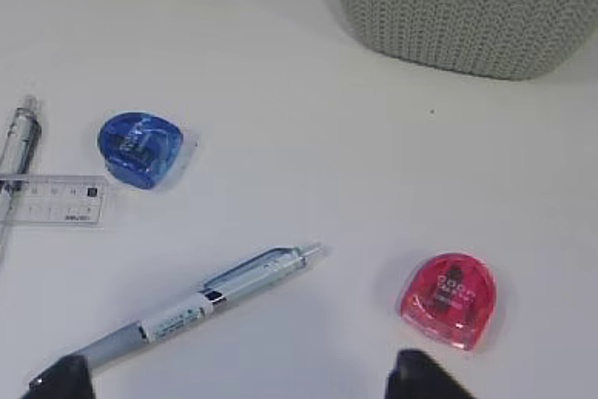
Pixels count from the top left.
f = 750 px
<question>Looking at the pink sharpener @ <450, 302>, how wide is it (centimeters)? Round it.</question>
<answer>approx. 4 cm</answer>
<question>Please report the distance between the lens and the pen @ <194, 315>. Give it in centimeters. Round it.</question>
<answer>approx. 35 cm</answer>
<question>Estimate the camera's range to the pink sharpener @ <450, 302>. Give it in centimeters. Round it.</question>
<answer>approx. 34 cm</answer>
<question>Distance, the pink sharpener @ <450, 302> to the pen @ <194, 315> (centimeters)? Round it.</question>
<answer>approx. 12 cm</answer>
